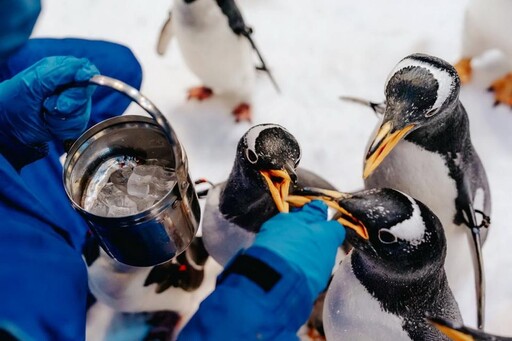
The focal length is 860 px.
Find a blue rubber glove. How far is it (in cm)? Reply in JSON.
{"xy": [305, 241], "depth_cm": 117.3}
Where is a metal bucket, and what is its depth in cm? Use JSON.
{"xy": [139, 144], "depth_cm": 141.8}
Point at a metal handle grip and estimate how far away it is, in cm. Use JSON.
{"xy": [155, 116], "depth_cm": 117.5}
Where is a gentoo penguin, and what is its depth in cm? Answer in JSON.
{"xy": [435, 164], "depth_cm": 146.0}
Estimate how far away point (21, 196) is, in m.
1.380
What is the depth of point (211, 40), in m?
1.836
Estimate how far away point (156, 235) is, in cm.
129.1
